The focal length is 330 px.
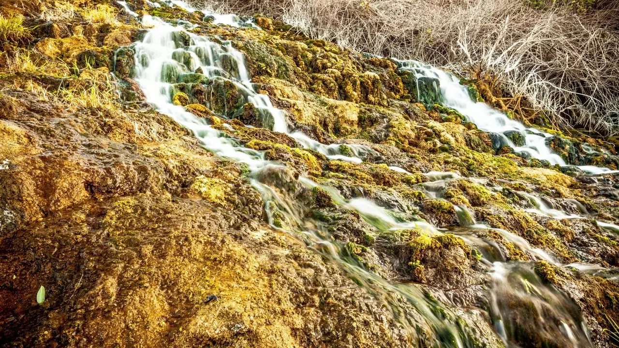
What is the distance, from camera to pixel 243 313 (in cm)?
171

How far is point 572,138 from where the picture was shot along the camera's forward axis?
9.70m

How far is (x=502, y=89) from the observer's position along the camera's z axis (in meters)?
11.4

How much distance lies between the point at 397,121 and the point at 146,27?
23.2 ft

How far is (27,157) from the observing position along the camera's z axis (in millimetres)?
2311

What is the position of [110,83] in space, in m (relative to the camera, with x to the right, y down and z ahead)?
(-3.40, -1.54, 5.62)

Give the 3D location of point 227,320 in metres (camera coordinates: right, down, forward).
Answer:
(-0.41, 0.74, 1.65)

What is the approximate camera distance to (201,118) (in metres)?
5.61

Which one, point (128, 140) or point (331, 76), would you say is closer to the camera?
point (128, 140)

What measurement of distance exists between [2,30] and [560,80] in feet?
48.6

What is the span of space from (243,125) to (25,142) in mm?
3802

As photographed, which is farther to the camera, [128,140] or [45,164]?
[128,140]

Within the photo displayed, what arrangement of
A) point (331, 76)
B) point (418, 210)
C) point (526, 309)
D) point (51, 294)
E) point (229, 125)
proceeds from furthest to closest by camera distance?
point (331, 76)
point (229, 125)
point (418, 210)
point (526, 309)
point (51, 294)

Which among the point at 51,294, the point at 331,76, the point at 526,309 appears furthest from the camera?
the point at 331,76

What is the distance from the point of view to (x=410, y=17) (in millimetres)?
12641

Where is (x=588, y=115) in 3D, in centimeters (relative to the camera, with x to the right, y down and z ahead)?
(931, -194, 1098)

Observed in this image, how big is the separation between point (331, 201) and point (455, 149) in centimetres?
500

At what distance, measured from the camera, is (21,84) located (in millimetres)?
4148

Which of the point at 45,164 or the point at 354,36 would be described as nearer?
the point at 45,164

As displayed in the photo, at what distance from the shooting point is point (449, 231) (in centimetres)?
388

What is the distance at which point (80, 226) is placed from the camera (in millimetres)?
2020

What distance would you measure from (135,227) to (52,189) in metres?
0.63

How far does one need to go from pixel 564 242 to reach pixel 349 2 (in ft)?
35.3
